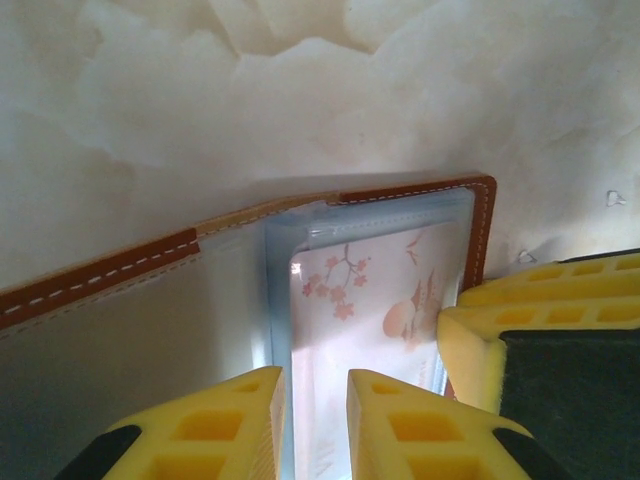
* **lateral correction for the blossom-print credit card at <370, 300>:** right
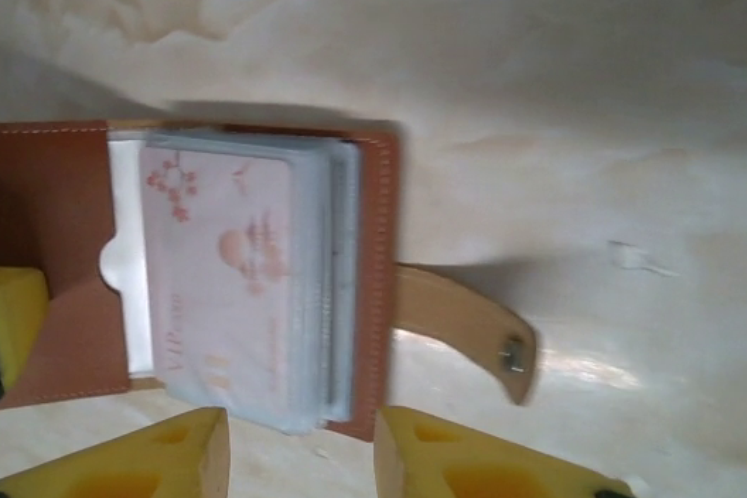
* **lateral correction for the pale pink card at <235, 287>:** left
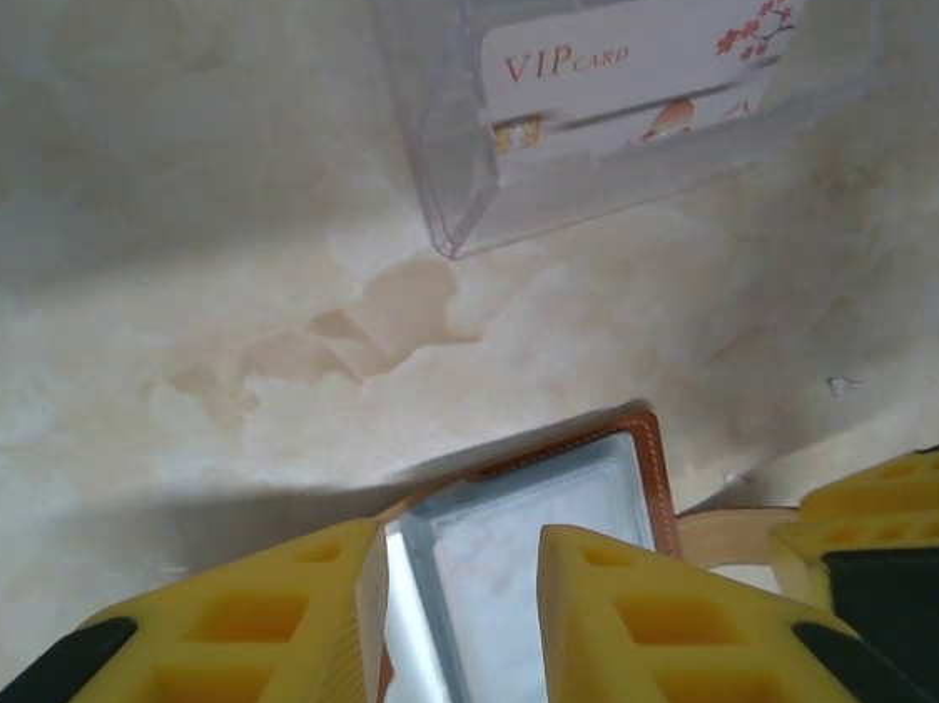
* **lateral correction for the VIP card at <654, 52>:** right
